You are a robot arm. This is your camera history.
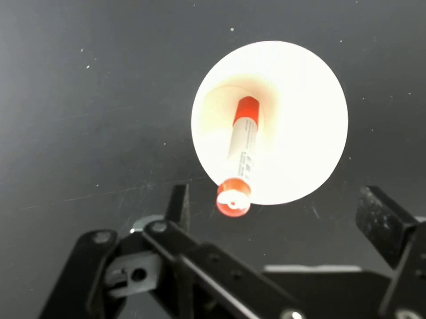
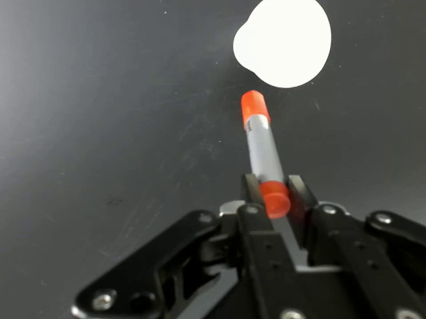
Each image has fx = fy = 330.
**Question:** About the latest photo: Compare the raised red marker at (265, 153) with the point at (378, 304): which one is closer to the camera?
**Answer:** point at (378, 304)

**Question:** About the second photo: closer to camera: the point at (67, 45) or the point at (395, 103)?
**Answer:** point at (67, 45)

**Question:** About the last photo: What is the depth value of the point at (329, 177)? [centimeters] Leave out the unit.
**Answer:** 50.4

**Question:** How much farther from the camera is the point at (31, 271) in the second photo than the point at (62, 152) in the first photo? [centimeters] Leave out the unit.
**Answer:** 19.5

